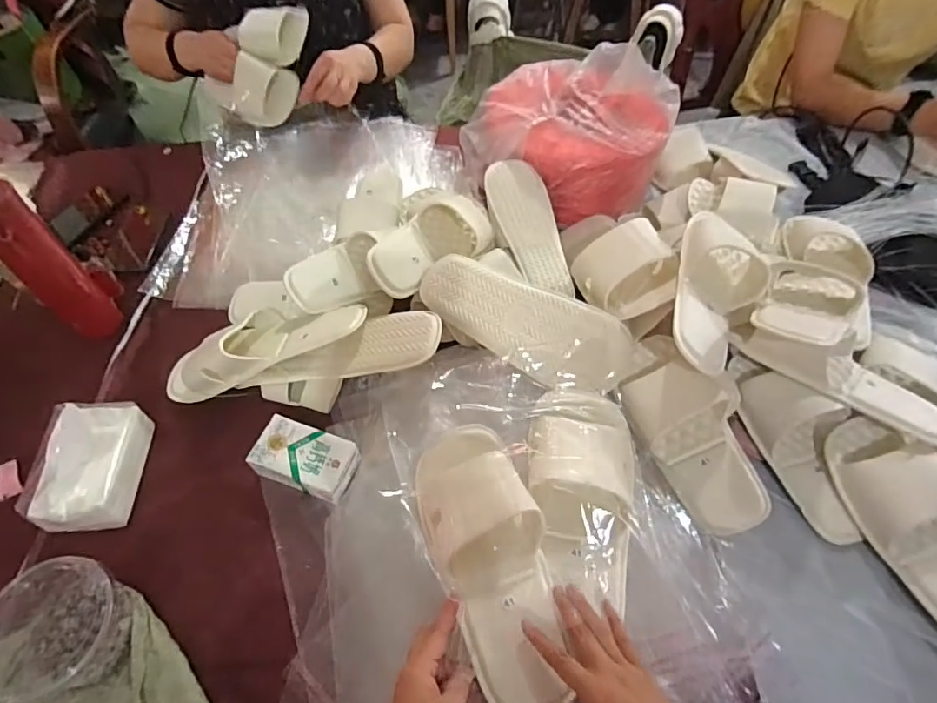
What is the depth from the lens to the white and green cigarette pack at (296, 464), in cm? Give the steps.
Edges: (257, 439), (353, 476)
Real size across the view ≈ 12.0 cm
Size in the image = √((353 - 257)² + (476 - 439)²) = 103 px
Focal length ≈ 490 px
Depth = focal length × real size / size in the image = 490 × 12.0 / 103 = 57.1 cm
